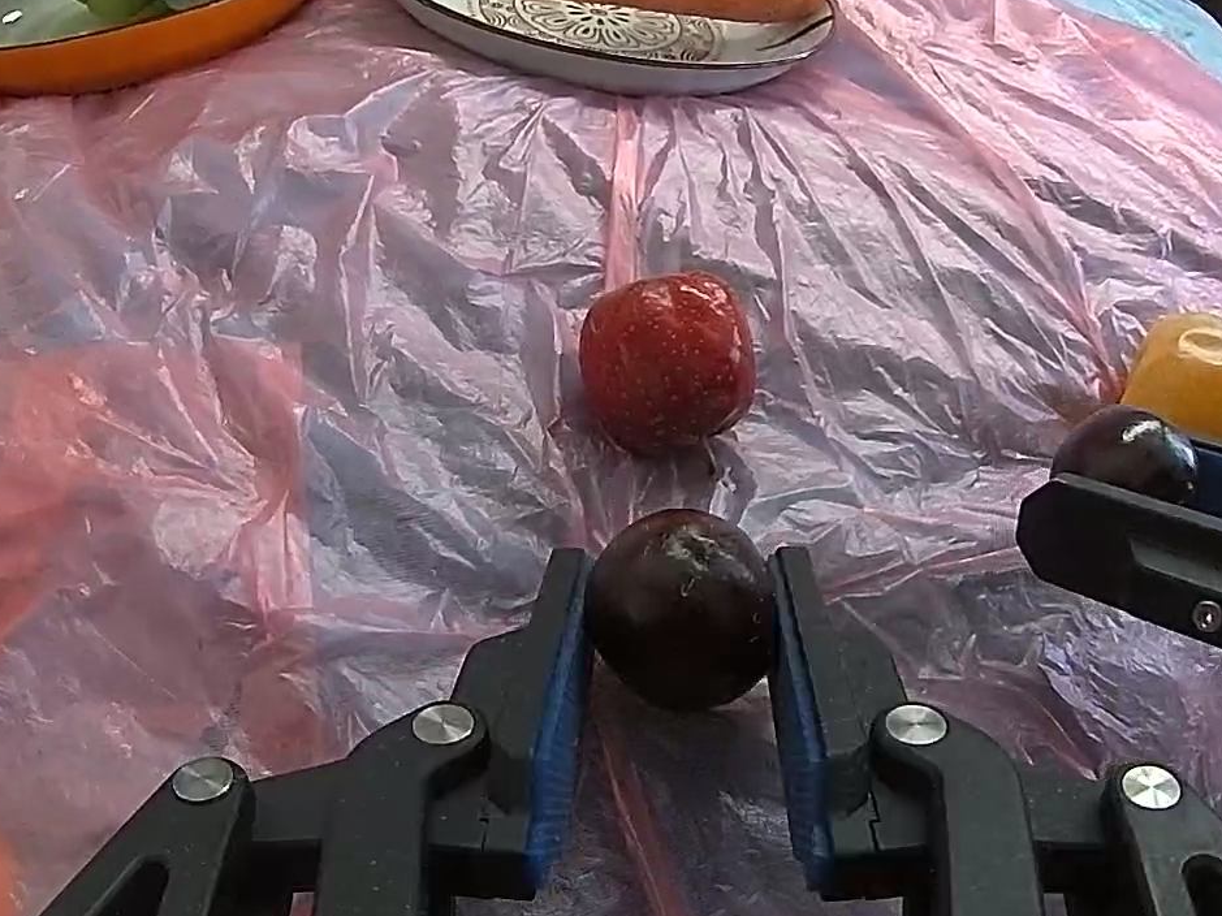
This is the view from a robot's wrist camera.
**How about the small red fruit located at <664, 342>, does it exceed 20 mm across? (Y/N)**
Y.

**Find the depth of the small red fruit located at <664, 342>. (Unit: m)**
0.145 m.

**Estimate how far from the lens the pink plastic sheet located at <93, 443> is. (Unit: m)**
0.110 m.

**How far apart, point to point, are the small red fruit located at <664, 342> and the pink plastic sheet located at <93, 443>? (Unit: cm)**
10.5 cm.

